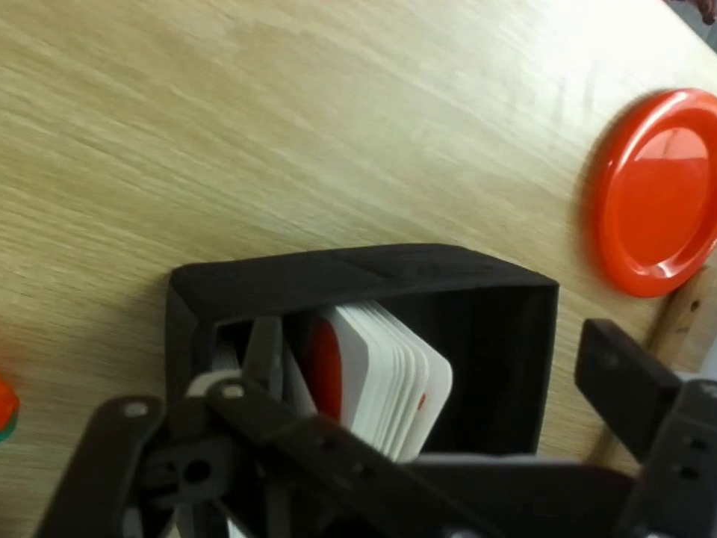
- Which one's further back, the spot at <237, 270> or the spot at <199, 297>?
[a] the spot at <199, 297>
[b] the spot at <237, 270>
- b
- How far from the camera would you say the spot at <72, 444> is?
[a] 23.4 cm
[b] 14.0 cm
[c] 8.4 cm
- a
- The spot at <144, 321> further away than the spot at <55, 81>?
[a] No
[b] Yes
- b
- Please estimate how far the spot at <72, 444> lies from the spot at <144, 321>.
[a] 12.3 cm
[b] 1.6 cm
[c] 3.2 cm
[d] 6.2 cm
- d
- Of the two, the spot at <439, 447> and the spot at <173, 152>, which one is farther back?
[a] the spot at <173, 152>
[b] the spot at <439, 447>
- b
